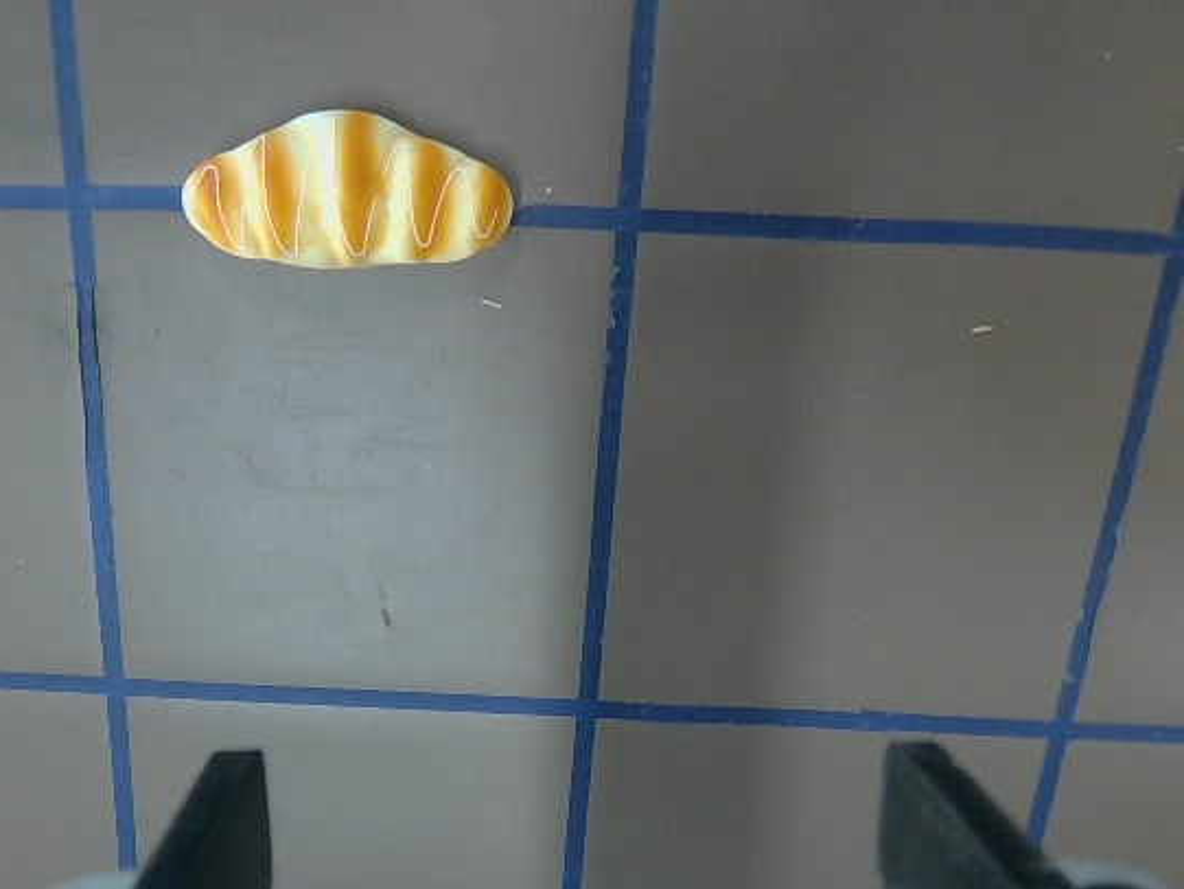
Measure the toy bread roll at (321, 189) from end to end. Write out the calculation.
True size: about 13.2 cm
Edges: (182, 189), (508, 189)
Apparent size = 508 - 182 = 326 px
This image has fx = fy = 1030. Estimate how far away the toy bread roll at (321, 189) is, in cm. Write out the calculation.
Depth = focal length * true size / apparent size = 1030 * 13.2 / 326 = 41.7 cm
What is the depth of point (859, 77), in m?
0.42
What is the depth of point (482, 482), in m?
0.48
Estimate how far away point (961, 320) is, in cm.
44.7
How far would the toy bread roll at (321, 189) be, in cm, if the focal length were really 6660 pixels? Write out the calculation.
Depth = focal length * true size / apparent size = 6660 * 13.2 / 326 = 269.7 cm
